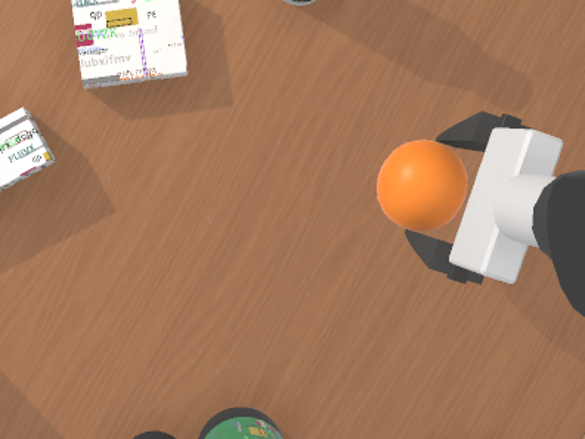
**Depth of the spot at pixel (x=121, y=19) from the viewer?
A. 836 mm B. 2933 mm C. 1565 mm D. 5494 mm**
A

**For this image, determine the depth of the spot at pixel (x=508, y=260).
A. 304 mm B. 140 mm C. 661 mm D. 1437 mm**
C

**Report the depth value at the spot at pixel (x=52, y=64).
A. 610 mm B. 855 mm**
B

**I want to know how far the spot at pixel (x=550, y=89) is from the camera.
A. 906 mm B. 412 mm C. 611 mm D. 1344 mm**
A

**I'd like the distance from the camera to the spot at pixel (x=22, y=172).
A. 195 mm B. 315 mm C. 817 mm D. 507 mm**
C

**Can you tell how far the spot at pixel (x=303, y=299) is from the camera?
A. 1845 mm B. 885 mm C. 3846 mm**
B

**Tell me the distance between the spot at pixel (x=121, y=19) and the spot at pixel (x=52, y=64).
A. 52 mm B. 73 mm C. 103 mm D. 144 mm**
B

